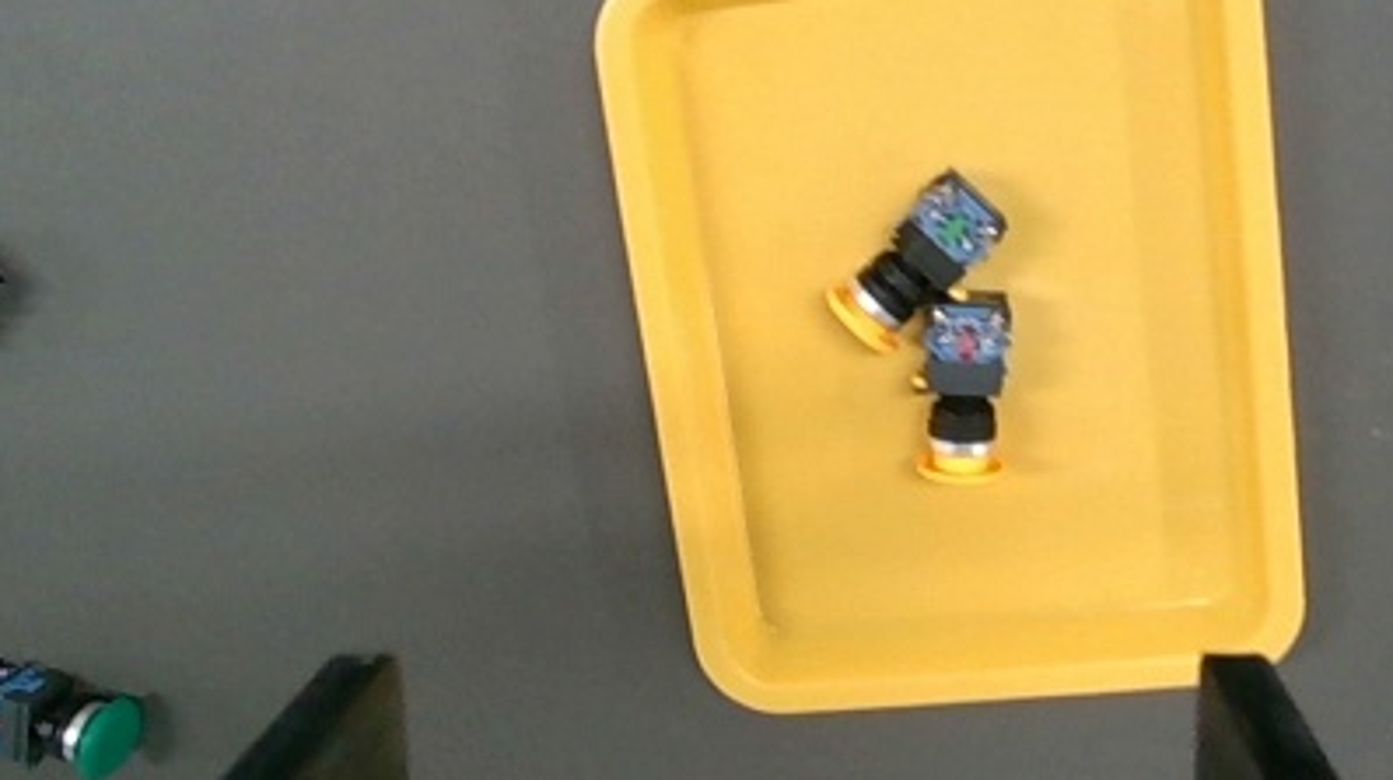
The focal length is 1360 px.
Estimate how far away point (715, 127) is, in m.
0.583
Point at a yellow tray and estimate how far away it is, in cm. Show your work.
Location: (1135, 82)
Endpoints: (641, 350), (1285, 278)
Span in the image = √((1285 − 641)² + (350 − 278)²) = 648 px
Physical span ≈ 26.8 cm
Depth = focal length × physical span / span in the image = 1360 × 26.8 / 648 = 56.2 cm
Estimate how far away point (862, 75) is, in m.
0.573
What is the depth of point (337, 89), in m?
0.600
